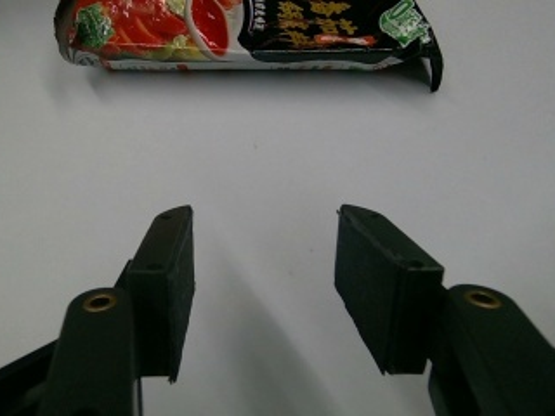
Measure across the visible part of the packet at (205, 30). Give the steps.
Physical size ≈ 20.3 cm
Opposite edges: (54, 20), (438, 47)
Apparent size = √((438 - 54)² + (47 - 20)²) = 385 px
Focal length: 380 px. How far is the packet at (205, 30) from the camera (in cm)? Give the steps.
Distance from the camera = focal length × physical size / apparent size = 380 × 20.3 / 385 = 20.0 cm
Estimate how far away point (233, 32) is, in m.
0.203
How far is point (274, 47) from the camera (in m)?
0.197
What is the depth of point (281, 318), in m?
0.137
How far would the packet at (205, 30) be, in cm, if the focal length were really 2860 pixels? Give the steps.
Distance from the camera = focal length × physical size / apparent size = 2860 × 20.3 / 385 = 150.8 cm
